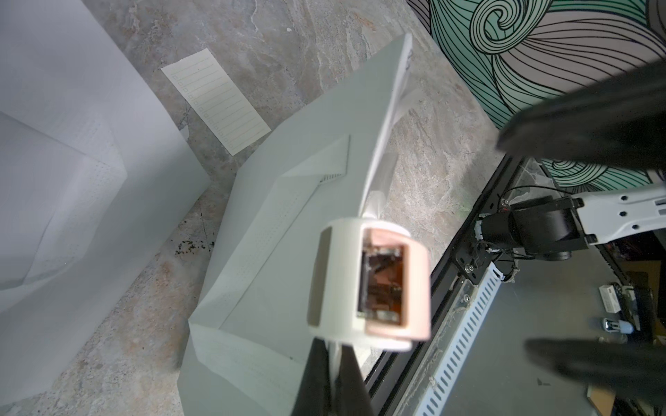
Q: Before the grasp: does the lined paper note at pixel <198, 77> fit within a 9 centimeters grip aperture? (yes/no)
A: Yes
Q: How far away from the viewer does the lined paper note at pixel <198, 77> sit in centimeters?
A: Approximately 32.2 centimeters
